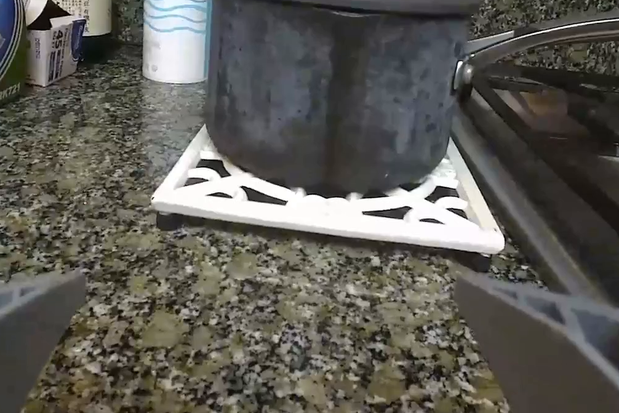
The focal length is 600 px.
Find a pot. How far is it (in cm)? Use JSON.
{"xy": [329, 61], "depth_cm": 28.6}
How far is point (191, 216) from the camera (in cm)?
29.1
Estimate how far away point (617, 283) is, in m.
0.26
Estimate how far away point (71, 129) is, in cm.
42.7
